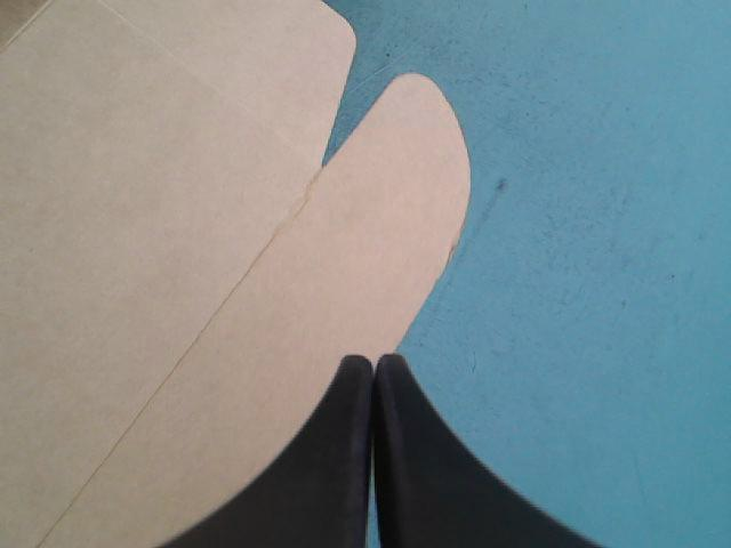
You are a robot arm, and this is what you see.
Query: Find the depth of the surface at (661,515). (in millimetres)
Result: Close to 341 millimetres.
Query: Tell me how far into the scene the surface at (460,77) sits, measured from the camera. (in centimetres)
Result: 39.4 centimetres.
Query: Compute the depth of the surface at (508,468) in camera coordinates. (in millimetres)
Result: Its depth is about 332 millimetres.
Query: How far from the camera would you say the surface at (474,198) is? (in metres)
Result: It's roughly 0.372 metres from the lens.
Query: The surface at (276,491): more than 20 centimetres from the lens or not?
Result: no
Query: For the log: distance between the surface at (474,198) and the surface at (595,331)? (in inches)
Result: 4.5 inches or so.
